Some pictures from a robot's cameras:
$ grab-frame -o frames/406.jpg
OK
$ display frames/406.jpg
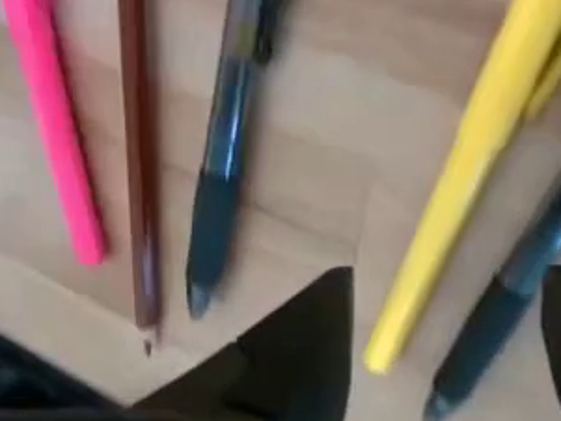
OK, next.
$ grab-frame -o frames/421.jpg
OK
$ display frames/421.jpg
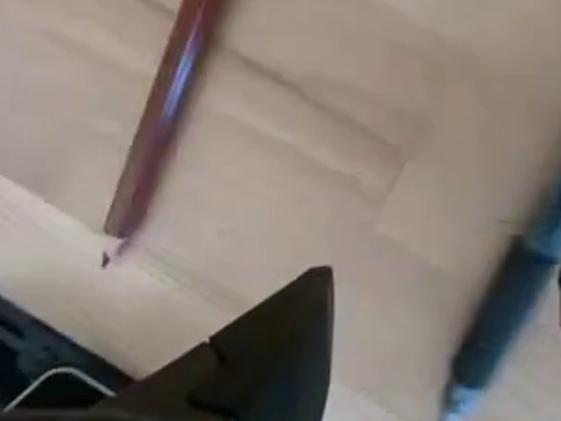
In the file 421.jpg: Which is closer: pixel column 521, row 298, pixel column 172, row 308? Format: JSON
{"result": "pixel column 521, row 298"}
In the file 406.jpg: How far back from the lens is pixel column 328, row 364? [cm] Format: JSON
{"result_cm": 8.2}
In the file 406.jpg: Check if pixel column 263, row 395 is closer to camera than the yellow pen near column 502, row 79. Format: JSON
{"result": true}
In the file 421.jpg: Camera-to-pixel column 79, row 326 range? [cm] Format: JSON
{"result_cm": 18.6}
